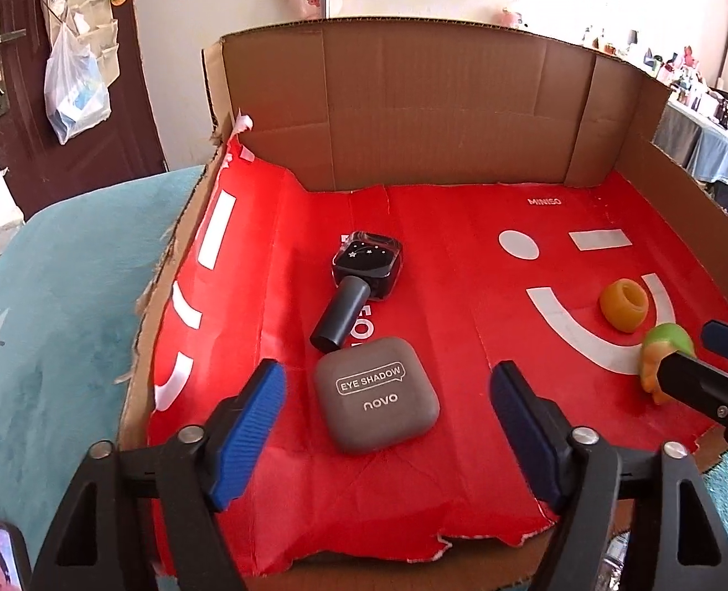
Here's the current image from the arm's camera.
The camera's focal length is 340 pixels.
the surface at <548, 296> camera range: 7.6 in
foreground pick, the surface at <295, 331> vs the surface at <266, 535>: the surface at <266, 535>
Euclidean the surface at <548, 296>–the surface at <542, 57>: 7.1 in
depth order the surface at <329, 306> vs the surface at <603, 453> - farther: the surface at <329, 306>
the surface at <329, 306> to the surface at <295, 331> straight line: 0.9 in
